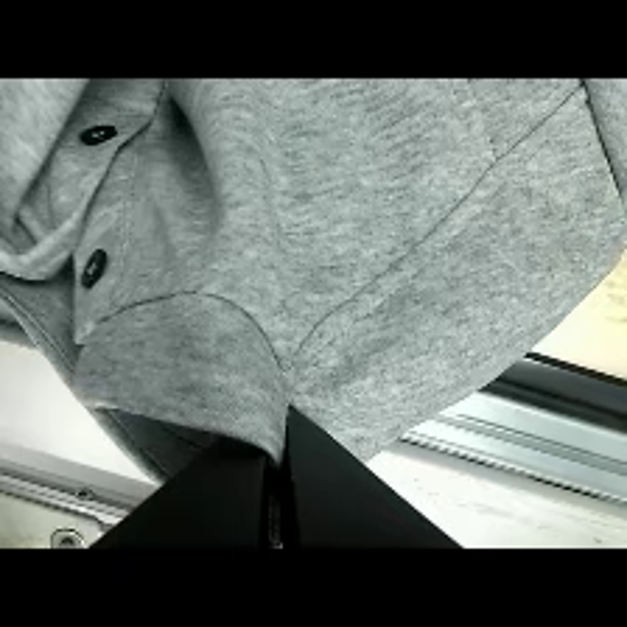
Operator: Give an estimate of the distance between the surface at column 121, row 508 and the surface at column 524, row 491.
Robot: 22.6 centimetres
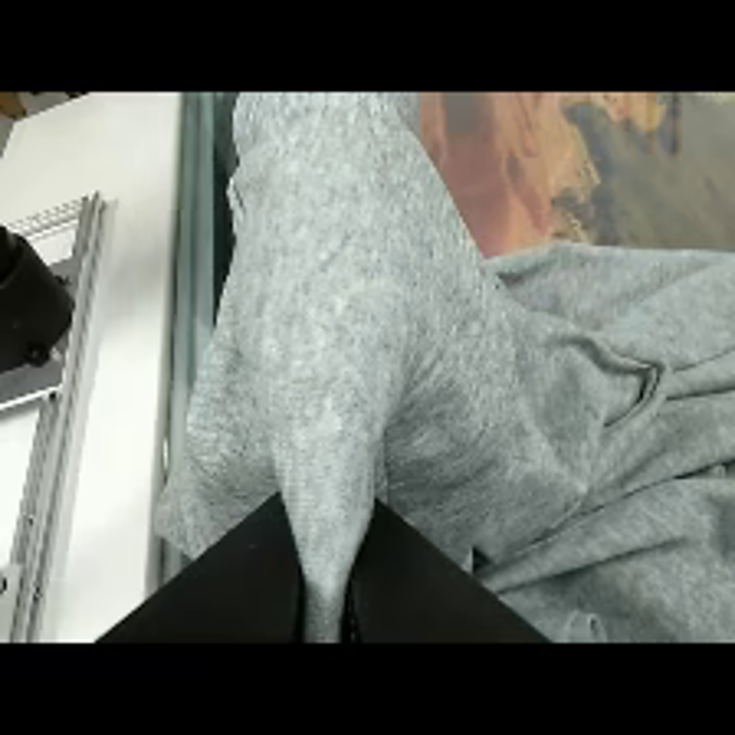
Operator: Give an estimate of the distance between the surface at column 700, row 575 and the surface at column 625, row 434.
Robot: 7.9 centimetres
